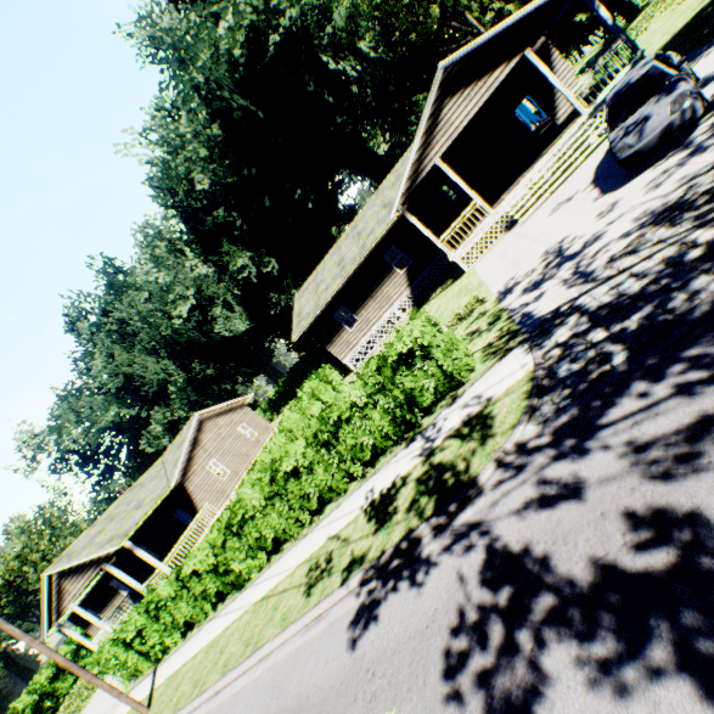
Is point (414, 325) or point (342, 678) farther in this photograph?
point (414, 325)

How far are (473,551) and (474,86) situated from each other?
17.5 metres

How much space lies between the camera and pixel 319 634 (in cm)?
758

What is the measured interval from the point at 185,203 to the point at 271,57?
15414 mm

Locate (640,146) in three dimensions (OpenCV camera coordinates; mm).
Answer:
(6890, -5110, 9234)

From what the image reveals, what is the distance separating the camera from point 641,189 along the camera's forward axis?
9073 millimetres

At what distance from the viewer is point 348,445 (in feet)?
35.8

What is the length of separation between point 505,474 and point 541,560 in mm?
1675

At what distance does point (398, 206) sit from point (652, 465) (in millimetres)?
15982

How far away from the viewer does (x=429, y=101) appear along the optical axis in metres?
15.7

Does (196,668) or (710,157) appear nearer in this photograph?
(710,157)

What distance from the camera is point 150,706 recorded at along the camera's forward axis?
12.9 meters

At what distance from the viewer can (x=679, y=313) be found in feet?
17.6

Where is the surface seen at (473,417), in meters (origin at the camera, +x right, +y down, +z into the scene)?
(2.45, 1.26, 8.07)

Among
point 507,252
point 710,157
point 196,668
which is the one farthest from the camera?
point 507,252

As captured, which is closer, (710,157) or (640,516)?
(640,516)

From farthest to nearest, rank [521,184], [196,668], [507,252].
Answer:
[521,184] → [507,252] → [196,668]

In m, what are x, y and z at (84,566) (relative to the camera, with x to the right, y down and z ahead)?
(-15.16, 11.66, 22.20)

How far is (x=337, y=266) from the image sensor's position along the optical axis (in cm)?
2554

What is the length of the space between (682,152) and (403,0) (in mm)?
30488

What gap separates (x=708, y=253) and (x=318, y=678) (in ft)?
30.1

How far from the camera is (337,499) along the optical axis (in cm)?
1192

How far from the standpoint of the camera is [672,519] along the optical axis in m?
3.66
